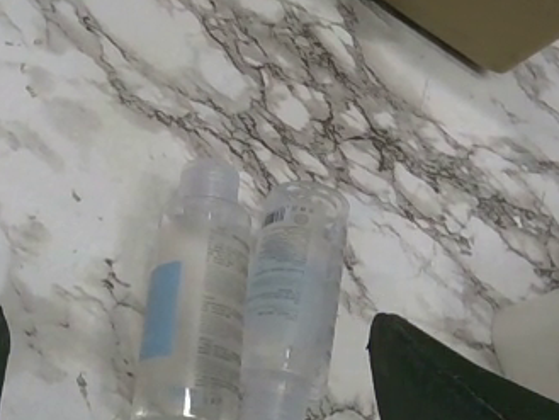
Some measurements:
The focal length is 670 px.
Could you check if the spot at <203, 60> is closer to the camera than 230 mm?
A: Yes
B: No
B
Find the depth of the spot at <429, 303>.
A: 375 mm
B: 173 mm
C: 118 mm
D: 255 mm
A
Estimate how far from the lens the spot at <316, 262> is.
A: 292 mm
B: 565 mm
A
Between the spot at <316, 262> and the spot at <553, 249>, how far is it?
A: 876 mm
B: 358 mm
C: 560 mm
D: 229 mm
D
